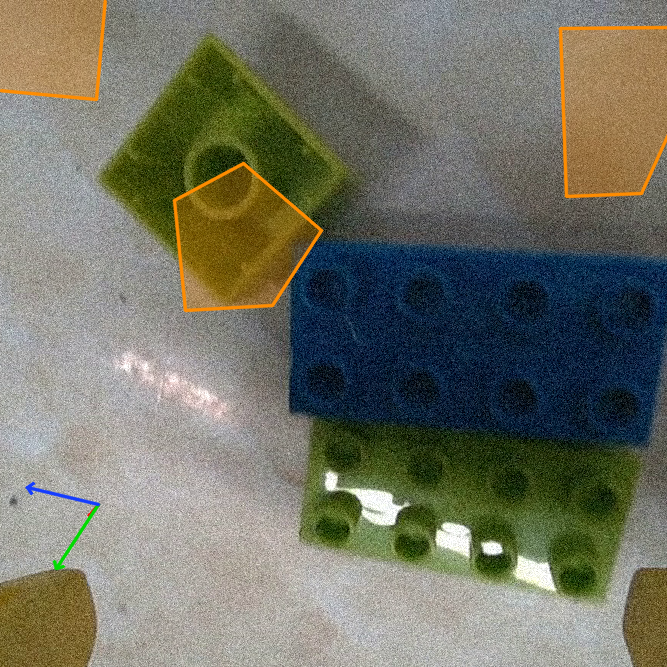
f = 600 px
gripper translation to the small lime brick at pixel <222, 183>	1.0 inches left / 2.2 inches up / 1.6 inches forward
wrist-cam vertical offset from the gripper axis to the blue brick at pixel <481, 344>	1.3 inches up
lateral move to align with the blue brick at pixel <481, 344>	0.8 inches right
